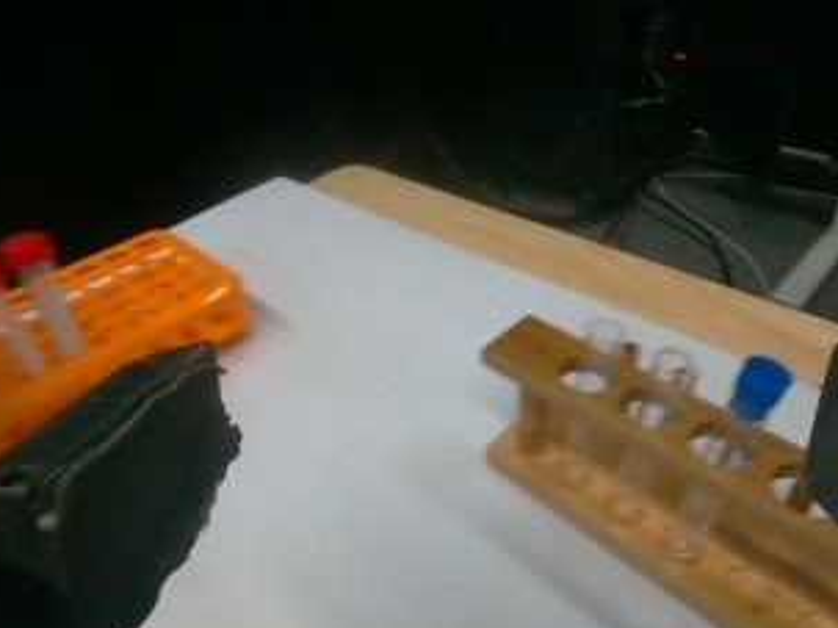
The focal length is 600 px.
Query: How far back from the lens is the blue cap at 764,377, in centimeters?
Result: 20 centimeters
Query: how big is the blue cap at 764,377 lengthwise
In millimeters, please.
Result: 21 millimeters
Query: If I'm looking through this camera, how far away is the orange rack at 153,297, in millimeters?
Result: 392 millimeters
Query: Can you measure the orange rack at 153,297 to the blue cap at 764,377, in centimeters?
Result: 36 centimeters
